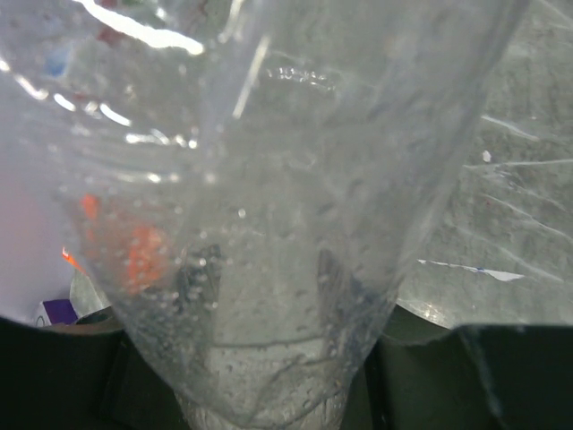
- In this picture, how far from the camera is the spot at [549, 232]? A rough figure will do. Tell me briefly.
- Along the camera's viewing axis, the spot at [549, 232] is 9 inches out.
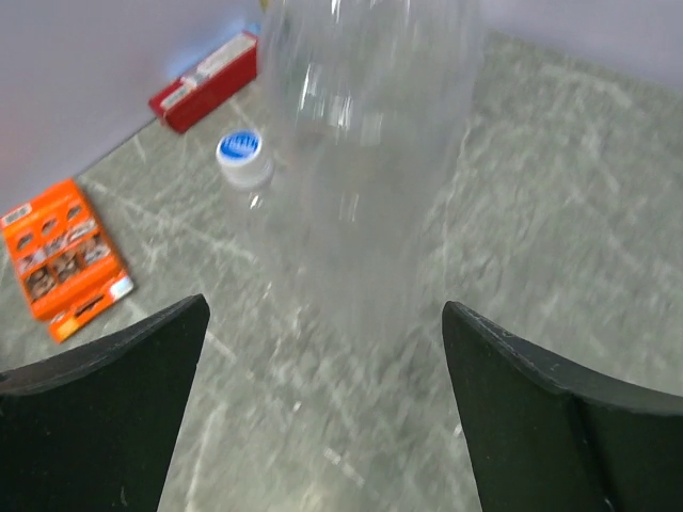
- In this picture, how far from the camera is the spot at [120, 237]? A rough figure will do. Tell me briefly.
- Along the camera's viewing axis, the spot at [120, 237] is 20 inches out.
